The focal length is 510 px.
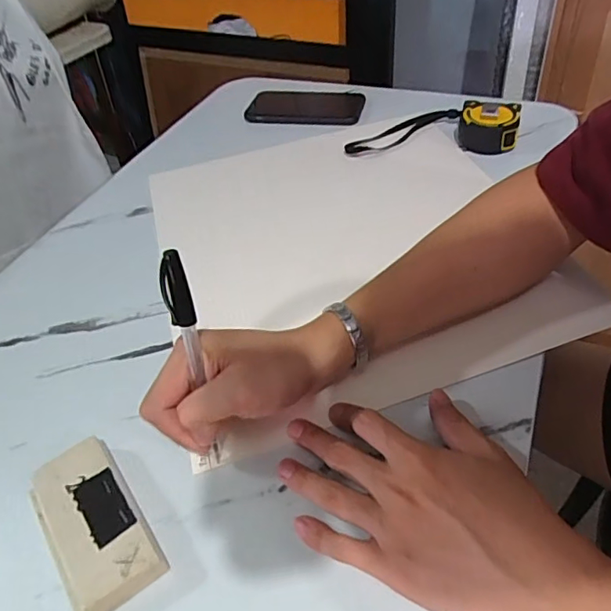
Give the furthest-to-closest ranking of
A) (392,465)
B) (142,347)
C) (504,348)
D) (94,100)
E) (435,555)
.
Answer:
1. (94,100)
2. (142,347)
3. (504,348)
4. (392,465)
5. (435,555)

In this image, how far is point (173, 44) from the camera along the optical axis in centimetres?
135.0

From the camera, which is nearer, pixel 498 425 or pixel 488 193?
pixel 498 425

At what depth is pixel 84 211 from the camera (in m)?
0.583

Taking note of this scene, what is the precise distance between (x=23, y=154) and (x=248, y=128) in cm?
27.5

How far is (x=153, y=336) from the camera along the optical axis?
0.434 metres

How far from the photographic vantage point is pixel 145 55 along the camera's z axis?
1353mm

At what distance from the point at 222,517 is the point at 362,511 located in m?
0.094

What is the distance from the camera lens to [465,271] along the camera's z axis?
356 mm

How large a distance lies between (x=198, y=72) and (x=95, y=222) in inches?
36.79

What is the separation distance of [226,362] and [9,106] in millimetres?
524

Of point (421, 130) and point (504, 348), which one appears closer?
point (504, 348)

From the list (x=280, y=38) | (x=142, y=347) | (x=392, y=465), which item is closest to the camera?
(x=392, y=465)

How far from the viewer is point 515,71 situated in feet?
3.019

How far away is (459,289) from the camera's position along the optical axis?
0.361 m

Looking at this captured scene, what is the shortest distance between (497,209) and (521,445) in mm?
170

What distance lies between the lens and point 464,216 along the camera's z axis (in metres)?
0.379

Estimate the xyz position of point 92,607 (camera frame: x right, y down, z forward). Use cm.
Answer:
(-11.2, 16.3, 28.3)

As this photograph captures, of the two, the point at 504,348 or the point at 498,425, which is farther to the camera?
the point at 504,348

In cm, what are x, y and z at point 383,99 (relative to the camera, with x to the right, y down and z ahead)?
(10.7, -27.0, 67.7)

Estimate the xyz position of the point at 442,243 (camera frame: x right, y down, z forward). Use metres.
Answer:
(0.102, -0.045, 0.367)

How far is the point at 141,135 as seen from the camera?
148.9 cm

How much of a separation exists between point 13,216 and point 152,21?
2.962 feet
